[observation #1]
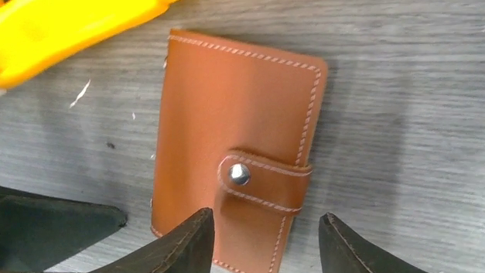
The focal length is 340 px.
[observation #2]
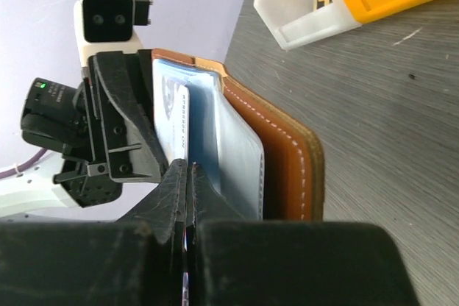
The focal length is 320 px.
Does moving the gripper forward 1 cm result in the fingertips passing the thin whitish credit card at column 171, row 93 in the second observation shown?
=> No.
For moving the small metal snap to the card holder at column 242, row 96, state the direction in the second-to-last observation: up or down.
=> Up.
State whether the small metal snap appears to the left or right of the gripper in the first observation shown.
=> Left.
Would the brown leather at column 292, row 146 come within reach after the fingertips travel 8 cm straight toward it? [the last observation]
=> Yes.
